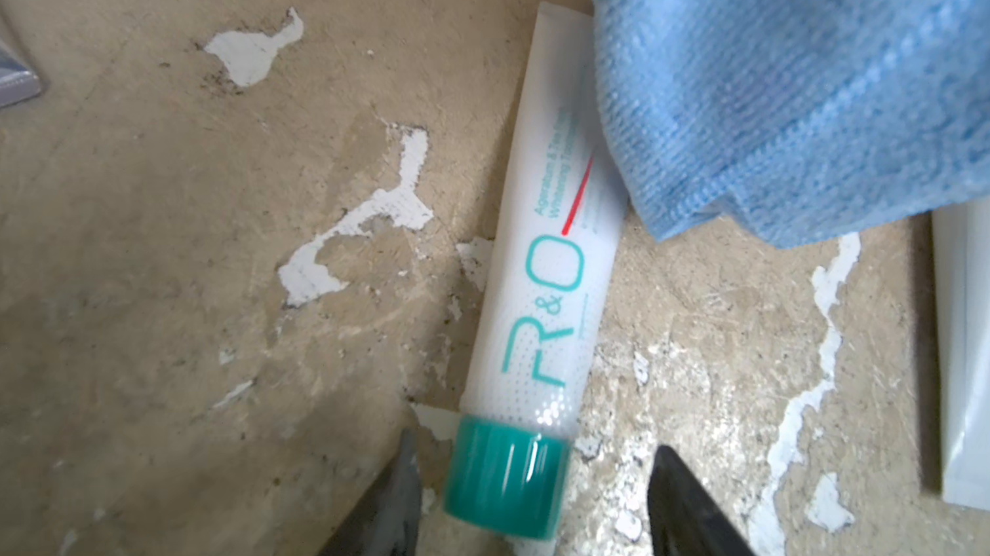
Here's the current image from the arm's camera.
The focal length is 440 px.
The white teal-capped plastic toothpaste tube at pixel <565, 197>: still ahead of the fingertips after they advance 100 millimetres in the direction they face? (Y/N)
N
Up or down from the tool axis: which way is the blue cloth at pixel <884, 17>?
up
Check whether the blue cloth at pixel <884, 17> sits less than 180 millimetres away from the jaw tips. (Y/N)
Y
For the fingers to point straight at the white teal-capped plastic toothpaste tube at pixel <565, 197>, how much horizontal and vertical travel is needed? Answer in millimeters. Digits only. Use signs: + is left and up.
[-7, 39]
